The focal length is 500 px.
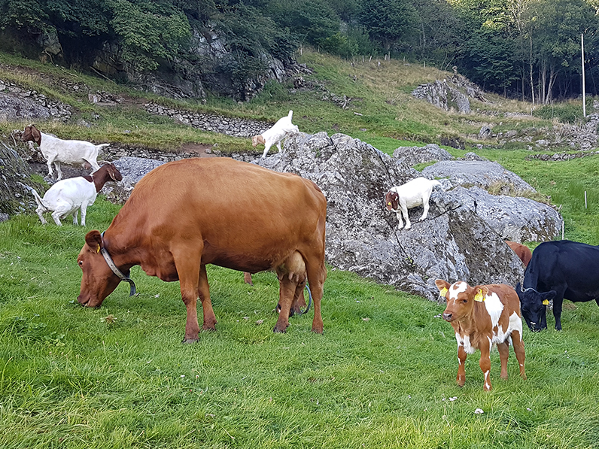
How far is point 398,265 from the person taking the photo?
1126cm

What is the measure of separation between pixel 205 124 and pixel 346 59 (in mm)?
35752

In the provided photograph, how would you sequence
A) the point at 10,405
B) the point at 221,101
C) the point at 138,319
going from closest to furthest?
the point at 10,405 → the point at 138,319 → the point at 221,101

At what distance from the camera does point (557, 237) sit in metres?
17.0

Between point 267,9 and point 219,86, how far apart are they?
19.9 metres

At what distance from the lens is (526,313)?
28.7ft

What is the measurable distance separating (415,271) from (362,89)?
44.1 metres

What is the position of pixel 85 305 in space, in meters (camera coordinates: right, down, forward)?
(-2.85, 1.09, 6.97)

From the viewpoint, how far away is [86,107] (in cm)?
2883

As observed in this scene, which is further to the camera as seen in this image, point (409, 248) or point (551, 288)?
point (409, 248)

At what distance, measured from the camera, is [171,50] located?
115 feet

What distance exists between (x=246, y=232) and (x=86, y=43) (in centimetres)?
3471

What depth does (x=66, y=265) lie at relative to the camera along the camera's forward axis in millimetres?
9136

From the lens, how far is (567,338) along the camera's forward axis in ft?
27.7

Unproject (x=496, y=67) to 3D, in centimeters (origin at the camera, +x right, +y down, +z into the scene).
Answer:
(3101, -2477, 7586)

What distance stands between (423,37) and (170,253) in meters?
78.9

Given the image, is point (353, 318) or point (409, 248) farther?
point (409, 248)

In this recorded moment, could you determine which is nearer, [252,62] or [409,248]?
[409,248]

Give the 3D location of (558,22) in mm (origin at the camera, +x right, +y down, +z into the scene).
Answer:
(39058, -30518, 71702)

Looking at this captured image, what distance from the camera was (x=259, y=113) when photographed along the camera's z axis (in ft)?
127

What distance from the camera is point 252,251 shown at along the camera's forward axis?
666 centimetres

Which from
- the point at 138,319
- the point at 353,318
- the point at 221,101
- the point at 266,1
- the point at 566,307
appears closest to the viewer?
the point at 138,319

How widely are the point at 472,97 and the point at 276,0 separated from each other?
1208 inches
